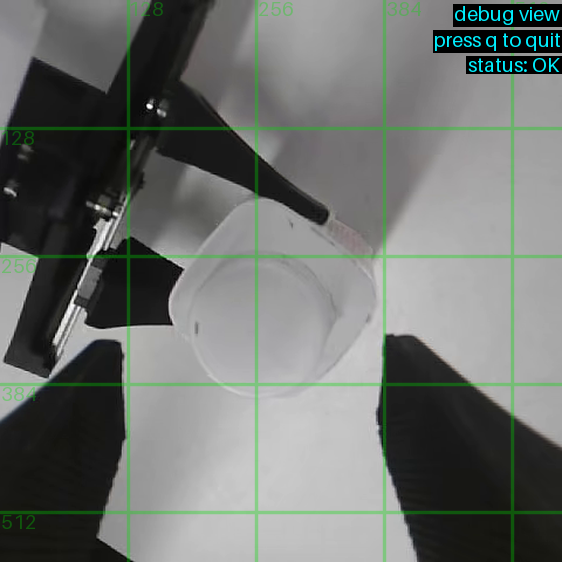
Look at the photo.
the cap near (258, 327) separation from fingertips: 33 mm
